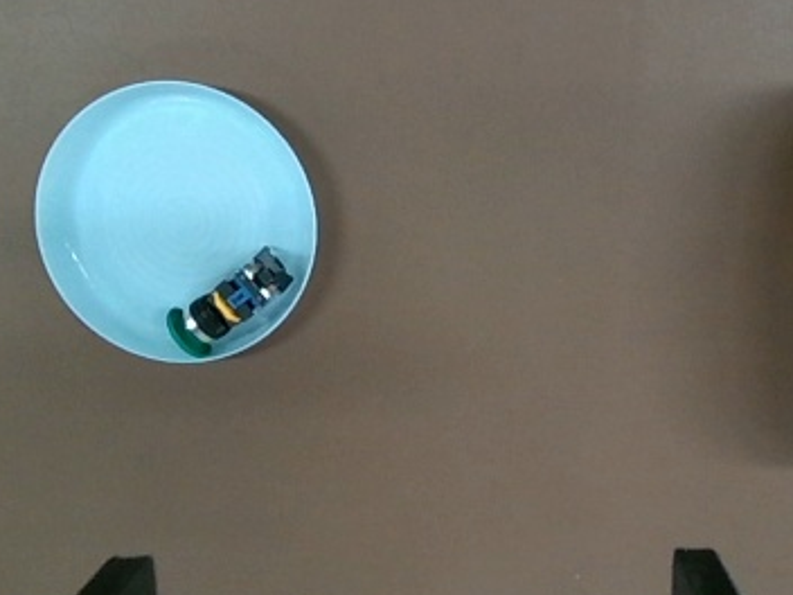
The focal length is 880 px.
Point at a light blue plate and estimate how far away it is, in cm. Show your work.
Location: (165, 183)
Endpoints: (37, 221), (316, 221)
Size in the image = 316 - 37 = 279 px
True size ≈ 18.6 cm
Distance from the camera = focal length × true size / size in the image = 880 × 18.6 / 279 = 58.7 cm
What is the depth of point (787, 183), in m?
0.56
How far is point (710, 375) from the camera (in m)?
0.59
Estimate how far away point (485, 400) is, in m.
0.59
